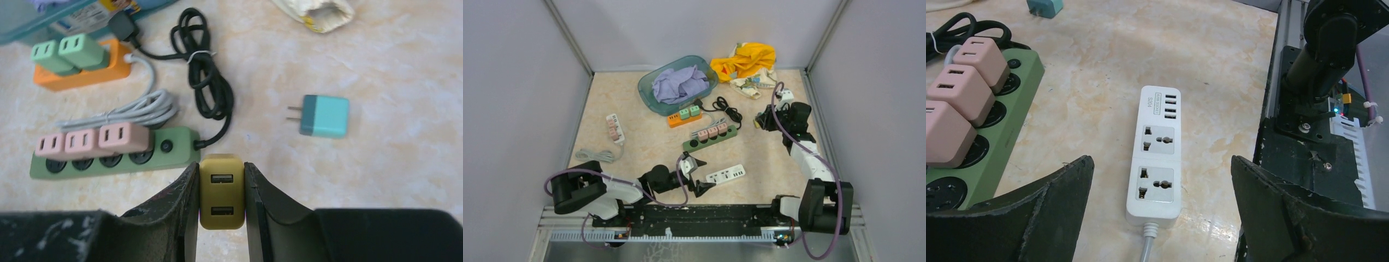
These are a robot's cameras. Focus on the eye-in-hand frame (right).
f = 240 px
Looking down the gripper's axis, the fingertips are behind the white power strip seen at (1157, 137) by 0.073 meters.
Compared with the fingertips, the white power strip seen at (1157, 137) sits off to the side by 0.004 meters to the left.
